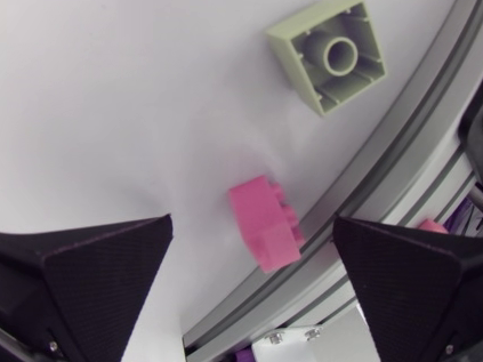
the pink brick at (265, 223) z-depth (meters) = 0.10
